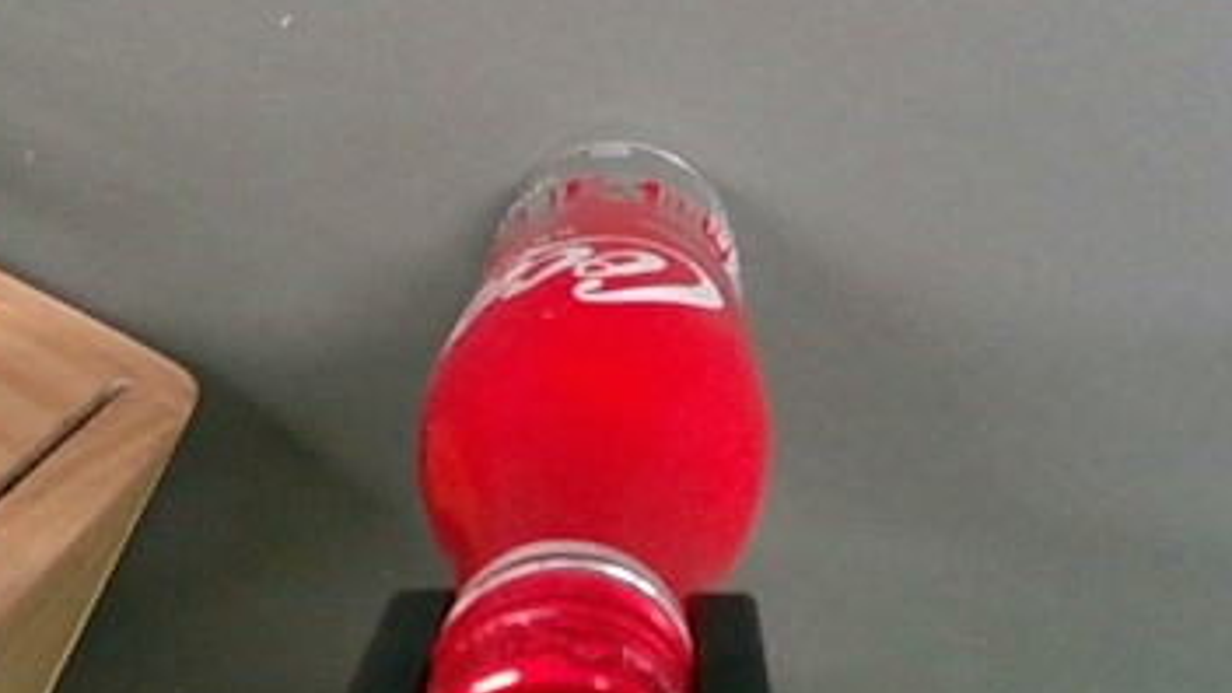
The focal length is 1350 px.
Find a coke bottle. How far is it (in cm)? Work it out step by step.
Location: (596, 435)
Edges: (432, 519), (754, 519)
Span in the image = 754 - 432 = 322 px
True span ≈ 4.2 cm
Depth = focal length * true span / span in the image = 1350 * 4.2 / 322 = 17.6 cm
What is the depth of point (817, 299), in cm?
30.7
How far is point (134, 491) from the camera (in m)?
0.26
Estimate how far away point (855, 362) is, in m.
0.31
